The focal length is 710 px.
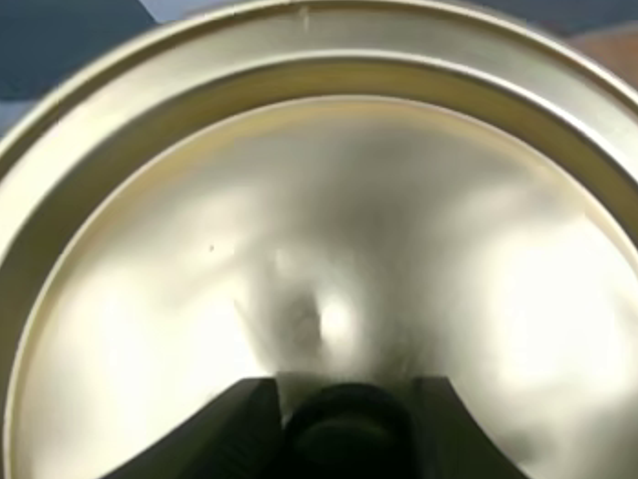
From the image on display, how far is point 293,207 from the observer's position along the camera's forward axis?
15.3cm

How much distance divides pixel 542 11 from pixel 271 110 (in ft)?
0.869

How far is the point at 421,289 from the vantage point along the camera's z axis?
148 millimetres

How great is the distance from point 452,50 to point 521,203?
3.5 cm

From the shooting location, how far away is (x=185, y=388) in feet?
0.500

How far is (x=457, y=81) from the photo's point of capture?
0.144 meters

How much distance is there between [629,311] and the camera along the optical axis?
139 millimetres

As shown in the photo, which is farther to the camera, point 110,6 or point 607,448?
point 110,6

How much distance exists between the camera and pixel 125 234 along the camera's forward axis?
0.158 meters

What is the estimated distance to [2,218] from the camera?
153mm

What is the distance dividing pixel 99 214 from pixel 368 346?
6.4cm

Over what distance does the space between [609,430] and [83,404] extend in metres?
0.108

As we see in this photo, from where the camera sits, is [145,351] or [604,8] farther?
[604,8]

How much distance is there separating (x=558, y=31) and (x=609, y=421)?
29.6 centimetres

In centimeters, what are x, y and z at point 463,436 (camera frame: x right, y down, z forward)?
(2.0, 2.7, 9.6)

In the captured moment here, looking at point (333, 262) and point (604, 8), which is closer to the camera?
point (333, 262)

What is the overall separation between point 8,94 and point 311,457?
425 millimetres

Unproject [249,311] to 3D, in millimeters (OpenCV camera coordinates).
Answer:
(-14, 15, 152)

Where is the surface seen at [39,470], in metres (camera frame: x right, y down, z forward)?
(-0.057, 0.047, 0.156)

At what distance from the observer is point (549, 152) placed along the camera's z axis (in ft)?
0.473

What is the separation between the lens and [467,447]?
3.59 inches
